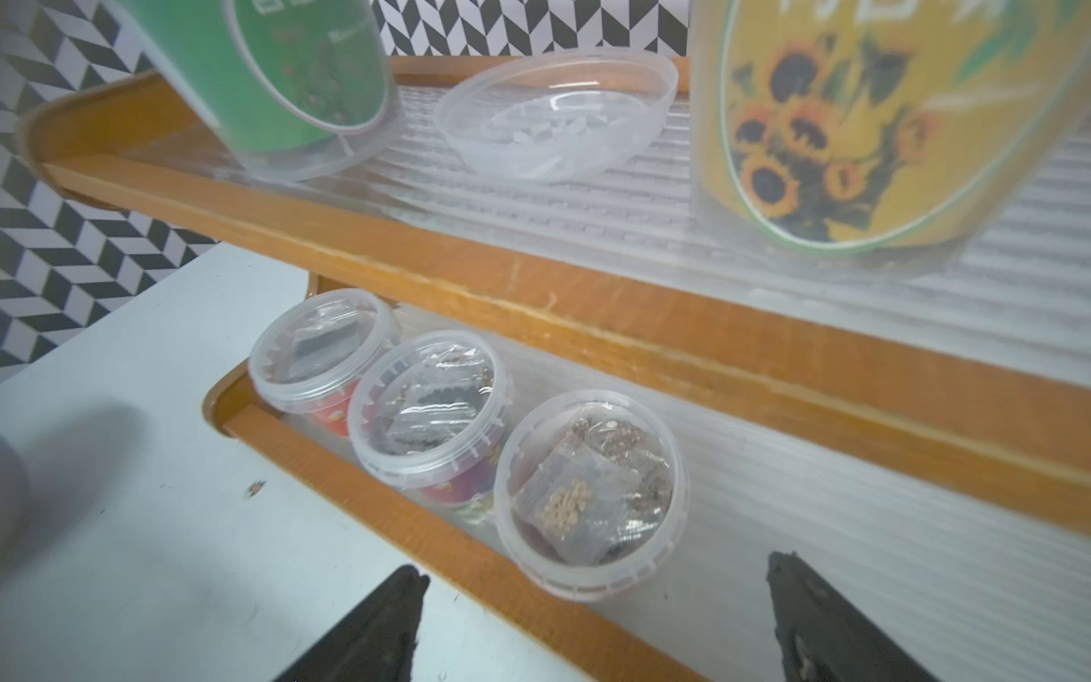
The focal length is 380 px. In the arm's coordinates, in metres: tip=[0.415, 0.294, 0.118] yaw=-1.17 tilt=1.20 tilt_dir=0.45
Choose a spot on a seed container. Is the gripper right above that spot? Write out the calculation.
Seed container: at (590, 495)
Spot straight below the gripper: (577, 593)
Error right in the image ≈ 0.004 m
Error up in the image ≈ 0.028 m
Image right, in the arm's axes = (cos(yaw), sin(yaw)) = (cos(-1.17), sin(-1.17)) = (0.390, -0.921)
Image up, in the arm's axes = (-sin(yaw), cos(yaw)) = (0.921, 0.390)
Move = error right · image right + error up · image up = 0.004 · (0.390, -0.921) + 0.028 · (0.921, 0.390) = (0.027, 0.007) m
New position = tip + move = (0.415, 0.294) + (0.027, 0.007) = (0.442, 0.301) m
Distance to move = √(0.027² + 0.007²) = 0.028 m
Lined up (within 0.02 m)? 0.028 ≥ 0.02, so no
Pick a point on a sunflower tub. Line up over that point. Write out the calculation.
Sunflower tub: at (874, 117)
Spot straight below the gripper: (577, 593)
Error right in the image ≈ 0.053 m
Error up in the image ≈ 0.034 m
Image right, in the arm's axes = (cos(yaw), sin(yaw)) = (cos(-1.17), sin(-1.17)) = (0.390, -0.921)
Image up, in the arm's axes = (-sin(yaw), cos(yaw)) = (0.921, 0.390)
Move = error right · image right + error up · image up = 0.053 · (0.390, -0.921) + 0.034 · (0.921, 0.390) = (0.052, -0.036) m
New position = tip + move = (0.415, 0.294) + (0.052, -0.036) = (0.467, 0.258) m
Distance to move = √(0.052² + (-0.036)²) = 0.063 m
Lined up before the move (within 0.02 m)? 0.063 ≥ 0.02, so no
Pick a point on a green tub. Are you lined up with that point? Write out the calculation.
Green tub: at (295, 77)
Spot straight below the gripper: (577, 593)
Error right in the image ≈ -0.078 m
Error up in the image ≈ 0.110 m
Image right, in the arm's axes = (cos(yaw), sin(yaw)) = (cos(-1.17), sin(-1.17)) = (0.390, -0.921)
Image up, in the arm's axes = (-sin(yaw), cos(yaw)) = (0.921, 0.390)
Move = error right · image right + error up · image up = -0.078 · (0.390, -0.921) + 0.110 · (0.921, 0.390) = (0.071, 0.115) m
New position = tip + move = (0.415, 0.294) + (0.071, 0.115) = (0.486, 0.409) m
Distance to move = √(0.071² + 0.115²) = 0.135 m
Lined up (within 0.02 m)? 0.135 ≥ 0.02, so no
